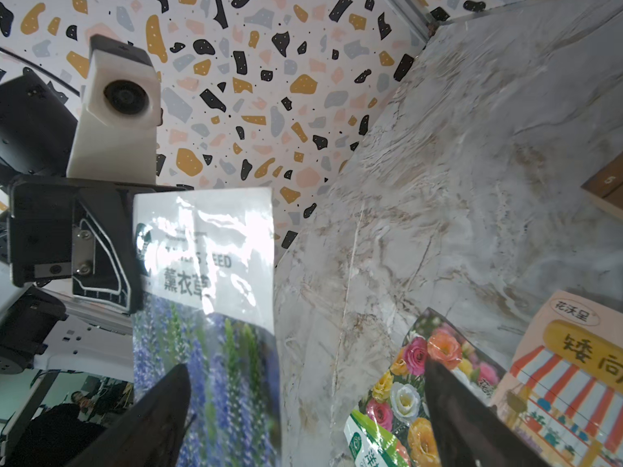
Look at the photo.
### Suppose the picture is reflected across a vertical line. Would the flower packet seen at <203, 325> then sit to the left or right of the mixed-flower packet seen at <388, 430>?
right

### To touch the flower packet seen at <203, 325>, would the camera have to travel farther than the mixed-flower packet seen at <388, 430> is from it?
no

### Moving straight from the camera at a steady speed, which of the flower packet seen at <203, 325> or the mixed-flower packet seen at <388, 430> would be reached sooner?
the flower packet

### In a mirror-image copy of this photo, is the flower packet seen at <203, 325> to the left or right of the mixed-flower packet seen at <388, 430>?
right

